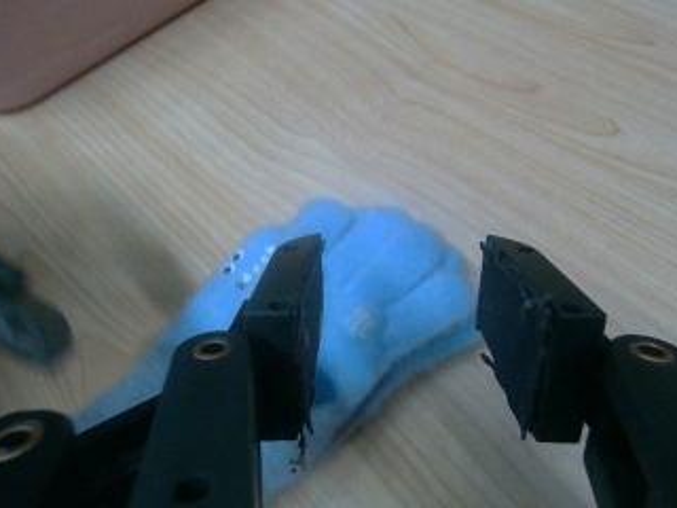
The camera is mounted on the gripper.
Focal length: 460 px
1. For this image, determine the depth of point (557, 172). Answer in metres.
Roughly 0.19 metres.
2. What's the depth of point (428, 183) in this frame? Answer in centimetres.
Around 20 centimetres.
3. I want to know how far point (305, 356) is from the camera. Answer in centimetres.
About 8 centimetres.
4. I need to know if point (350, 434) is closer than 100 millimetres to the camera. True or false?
false
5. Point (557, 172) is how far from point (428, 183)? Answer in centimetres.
Approximately 5 centimetres.
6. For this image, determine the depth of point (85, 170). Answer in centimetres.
It's about 23 centimetres away.
